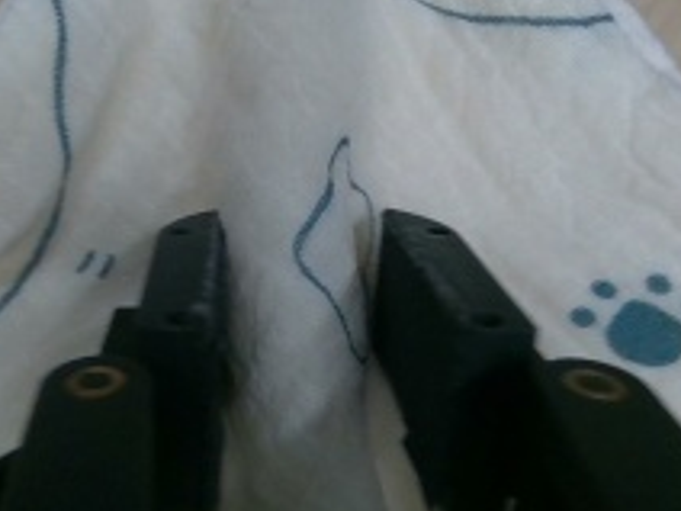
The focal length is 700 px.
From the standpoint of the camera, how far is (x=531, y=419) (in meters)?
0.073

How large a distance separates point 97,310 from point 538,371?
0.183 ft

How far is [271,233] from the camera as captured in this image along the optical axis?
92mm

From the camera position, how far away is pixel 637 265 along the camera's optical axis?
0.102 metres

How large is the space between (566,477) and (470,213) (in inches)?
1.79

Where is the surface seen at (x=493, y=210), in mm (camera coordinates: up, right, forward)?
(6, 21, 103)

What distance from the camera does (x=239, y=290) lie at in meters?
0.091

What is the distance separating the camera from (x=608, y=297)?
10.1 cm

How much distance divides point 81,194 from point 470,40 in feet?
0.205

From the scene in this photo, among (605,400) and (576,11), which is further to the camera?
(576,11)

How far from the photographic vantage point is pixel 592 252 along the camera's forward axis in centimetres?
10.3

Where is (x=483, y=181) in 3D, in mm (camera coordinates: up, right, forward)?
(11, 20, 103)

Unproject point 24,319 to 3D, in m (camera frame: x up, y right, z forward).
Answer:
(-0.009, -0.043, 0.091)

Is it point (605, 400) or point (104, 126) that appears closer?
point (605, 400)

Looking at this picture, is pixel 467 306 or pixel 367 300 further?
pixel 367 300

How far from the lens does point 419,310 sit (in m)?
0.084

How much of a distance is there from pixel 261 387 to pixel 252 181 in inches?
1.08

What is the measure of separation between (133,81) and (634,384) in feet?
0.249

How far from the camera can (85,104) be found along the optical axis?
99 mm

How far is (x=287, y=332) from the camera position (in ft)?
0.289

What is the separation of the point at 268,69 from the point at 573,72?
45 mm
